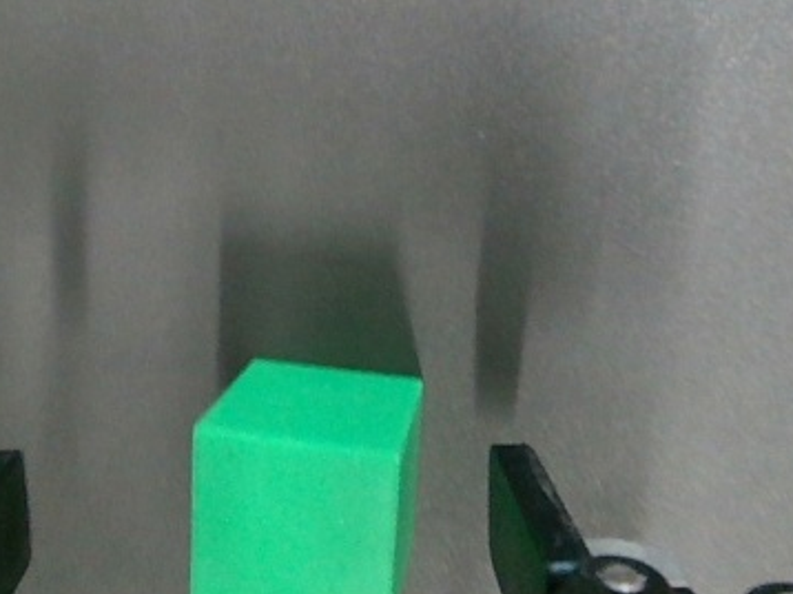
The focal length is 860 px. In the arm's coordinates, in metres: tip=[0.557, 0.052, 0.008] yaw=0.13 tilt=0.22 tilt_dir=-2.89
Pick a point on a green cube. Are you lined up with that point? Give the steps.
Green cube: at (302, 502)
Going straight down, the gripper lands at: (260, 509)
Offset right in the picture ≈ 0.014 m
Offset up in the picture ≈ 0.013 m
Picture right, in the arm's axes = (cos(yaw), sin(yaw)) = (cos(0.13), sin(0.13)) = (0.992, 0.130)
Picture up, in the arm's axes = (-sin(yaw), cos(yaw)) = (-0.130, 0.992)
Move = offset right × picture right + offset up × picture up = 0.014 × (0.992, 0.130) + 0.013 × (-0.130, 0.992) = (0.012, 0.015) m
Goal = tip + move = (0.557, 0.052) + (0.012, 0.015) = (0.569, 0.067) m
Distance to move = √(0.012² + 0.015²) = 0.019 m
Lined up (within 0.02 m)? 0.019 < 0.02, so yes
